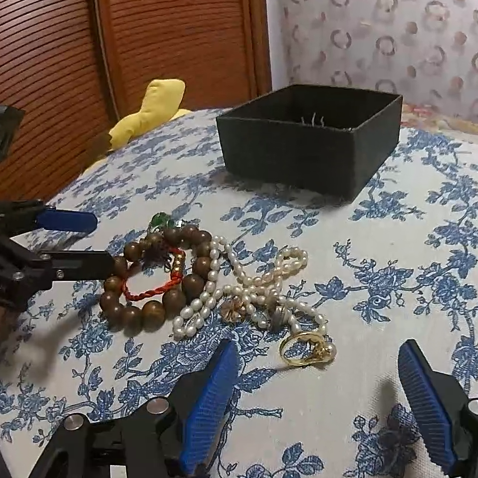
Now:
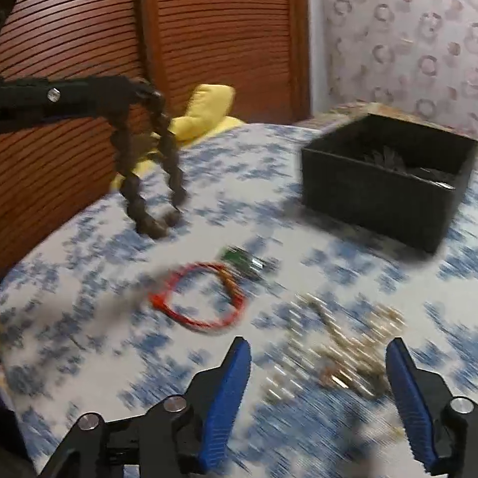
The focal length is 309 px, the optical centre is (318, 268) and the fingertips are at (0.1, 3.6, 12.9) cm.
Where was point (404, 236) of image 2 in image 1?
[318, 186]
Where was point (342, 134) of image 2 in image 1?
[263, 104]
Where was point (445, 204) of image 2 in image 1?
[354, 150]
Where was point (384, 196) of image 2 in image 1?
[293, 149]
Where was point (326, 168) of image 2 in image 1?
[241, 132]
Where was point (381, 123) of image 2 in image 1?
[306, 92]
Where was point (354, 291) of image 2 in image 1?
[264, 238]
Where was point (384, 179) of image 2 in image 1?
[294, 134]
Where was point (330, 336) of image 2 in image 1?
[236, 278]
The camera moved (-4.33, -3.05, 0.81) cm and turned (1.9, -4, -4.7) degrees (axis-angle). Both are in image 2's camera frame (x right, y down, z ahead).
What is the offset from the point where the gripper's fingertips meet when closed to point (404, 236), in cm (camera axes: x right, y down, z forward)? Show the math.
Match in image 1: (318, 186)
Lens distortion: small
Without the rotation = (318, 186) rotated by (-1.9, 4, 4.7) degrees = (346, 198)
Disparity in x = 346 - 404 = -58 px
Pixels from centre = 346 - 318 = 28 px
Depth = (focal length * move right - pixels from centre * move ahead) / disparity = (309 * (-4.33) - 28 * 0.81) / (-58) = (-1337.97 - 22.68) / (-58) = -1360.65 / (-58) = 23.5 cm
Right of the camera ~ 6.8 cm
Down from the camera ~ -2.6 cm
Offset = (right, down, depth) - fingertips = (6.8, -2.6, 23.5) - (0.1, 3.6, 12.9) = (6.7, -6.2, 10.6) cm
Between the fingers? no
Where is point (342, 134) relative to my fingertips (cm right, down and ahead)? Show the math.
Match in image 1: (263, 104)
Lens distortion: too large to triangulate
Estimated depth ~ 27.7 cm
Right of the camera ~ 2.3 cm
Down from the camera ~ -13.0 cm
Offset = (right, down, depth) - fingertips = (2.3, -13.0, 27.7) - (0.1, 3.6, 12.9) = (2.2, -16.6, 14.8) cm
Between the fingers? no
